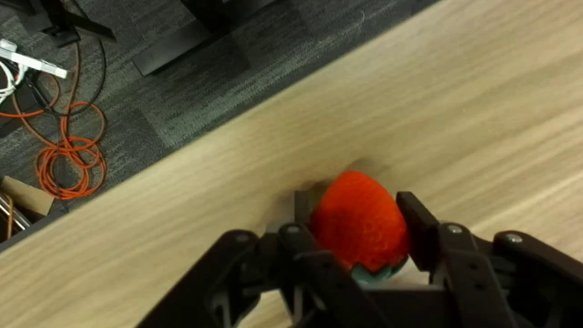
Question: I need to know: is the strawberry at pixel (362, 223) over 31 centimeters from the camera?
Answer: No.

Question: Distance, the strawberry at pixel (362, 223) to point (96, 153)? Roughly is fine.
Answer: 131 centimeters.

Question: Point (140, 59) is how far from the camera? Roughly is fine.
Answer: 111 centimeters.

Question: how far away is point (180, 68) from the camera in this shot
Roughly is fine.
Answer: 118 centimeters.

Question: Give me the range from the camera to point (96, 153). Roughly is fine.
Answer: 122 centimeters.

Question: Say the depth of point (181, 111). Roughly is fine.
Answer: 121 centimeters.

Question: Say whether point (408, 100) sits closer to the lens than point (73, 174) does.
Answer: Yes.

